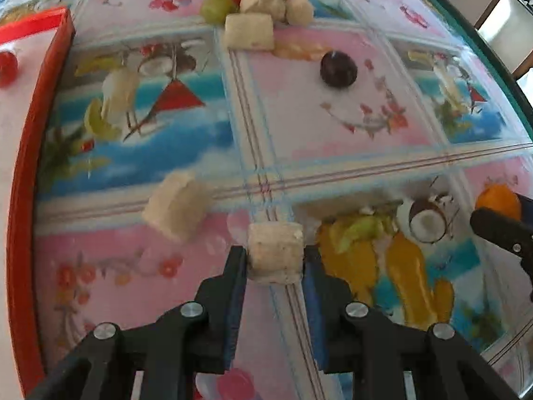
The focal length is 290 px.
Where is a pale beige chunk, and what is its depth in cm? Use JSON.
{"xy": [276, 254], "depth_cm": 11.0}
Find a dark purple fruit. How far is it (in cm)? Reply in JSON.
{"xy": [339, 69], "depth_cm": 18.1}
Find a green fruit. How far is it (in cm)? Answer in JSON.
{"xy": [216, 9], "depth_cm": 18.9}
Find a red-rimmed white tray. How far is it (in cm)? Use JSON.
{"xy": [40, 119], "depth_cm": 12.3}
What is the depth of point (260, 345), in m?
0.116
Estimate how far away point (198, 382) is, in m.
0.102
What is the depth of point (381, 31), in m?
0.251
